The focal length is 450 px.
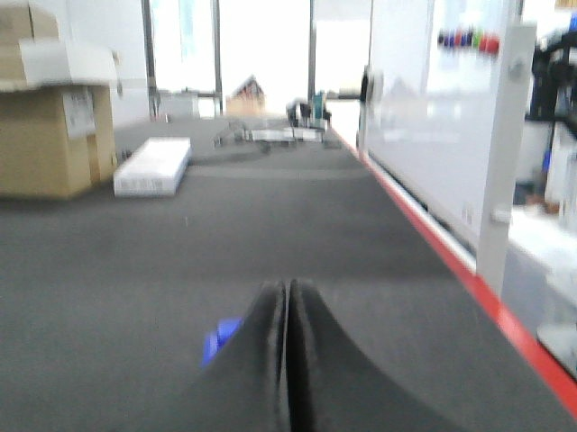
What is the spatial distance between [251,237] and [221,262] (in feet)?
0.41

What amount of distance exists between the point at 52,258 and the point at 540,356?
676mm

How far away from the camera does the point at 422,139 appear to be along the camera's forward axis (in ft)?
3.38

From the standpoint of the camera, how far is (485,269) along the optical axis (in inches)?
26.30

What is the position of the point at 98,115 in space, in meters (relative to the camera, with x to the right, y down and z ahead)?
(-0.483, -0.219, 1.145)

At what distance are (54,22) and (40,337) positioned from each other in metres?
0.94

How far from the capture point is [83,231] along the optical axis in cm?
82.8

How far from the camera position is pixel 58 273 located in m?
0.65

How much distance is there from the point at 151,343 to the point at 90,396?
0.294 ft

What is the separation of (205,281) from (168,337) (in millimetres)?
145

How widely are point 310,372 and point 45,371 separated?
0.45 metres

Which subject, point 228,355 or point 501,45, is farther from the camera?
point 501,45

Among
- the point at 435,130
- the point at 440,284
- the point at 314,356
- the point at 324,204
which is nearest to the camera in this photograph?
the point at 314,356

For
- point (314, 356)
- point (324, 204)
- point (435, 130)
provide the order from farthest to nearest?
point (324, 204) > point (435, 130) > point (314, 356)

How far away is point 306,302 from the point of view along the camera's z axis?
4.29 inches

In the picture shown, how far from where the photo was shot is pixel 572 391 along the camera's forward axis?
1.375 ft

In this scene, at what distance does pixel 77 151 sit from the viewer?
105.1cm

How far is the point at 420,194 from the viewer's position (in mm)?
1039

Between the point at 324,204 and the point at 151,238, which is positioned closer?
the point at 151,238

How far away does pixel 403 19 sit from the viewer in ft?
3.97

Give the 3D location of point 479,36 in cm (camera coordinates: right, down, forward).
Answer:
(28.6, -24.8, 67.5)

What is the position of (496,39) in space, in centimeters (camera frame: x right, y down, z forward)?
(28.5, -22.3, 61.9)

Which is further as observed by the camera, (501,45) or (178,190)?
(178,190)
